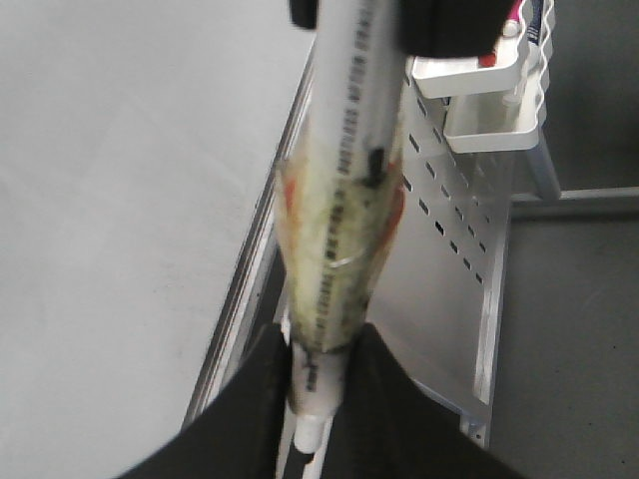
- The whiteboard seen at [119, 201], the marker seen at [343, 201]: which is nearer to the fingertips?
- closer: the marker
